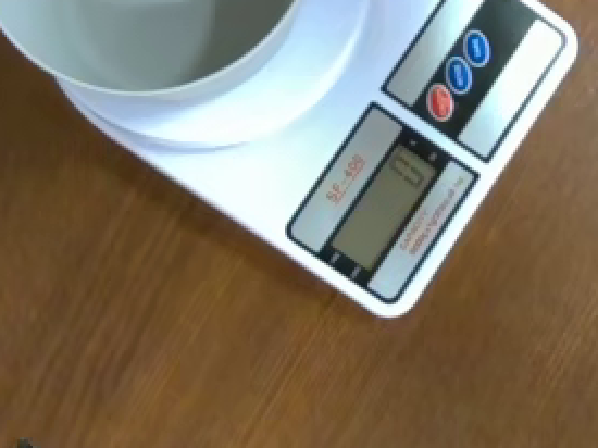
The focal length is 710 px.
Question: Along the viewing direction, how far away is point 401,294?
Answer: 11.5in

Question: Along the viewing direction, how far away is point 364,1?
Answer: 11.6in

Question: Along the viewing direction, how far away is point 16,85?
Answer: 13.6in

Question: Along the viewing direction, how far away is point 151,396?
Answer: 12.4in

